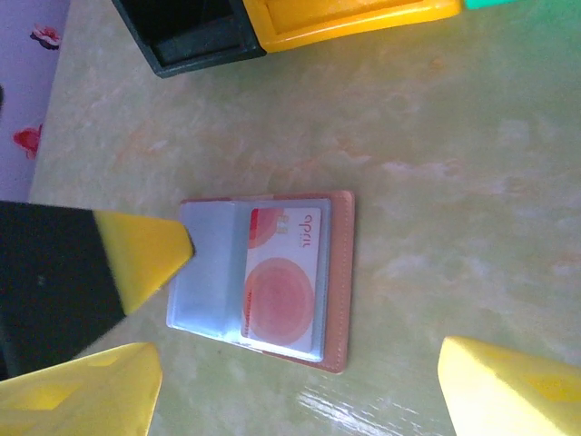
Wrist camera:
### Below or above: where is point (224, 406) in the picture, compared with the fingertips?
below

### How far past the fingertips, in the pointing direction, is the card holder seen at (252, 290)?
12.2 centimeters

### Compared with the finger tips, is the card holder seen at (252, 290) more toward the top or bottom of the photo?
top

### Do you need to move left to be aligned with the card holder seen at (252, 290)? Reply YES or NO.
YES

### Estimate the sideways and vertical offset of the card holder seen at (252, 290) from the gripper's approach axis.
2.8 centimeters left, 6.8 centimeters down

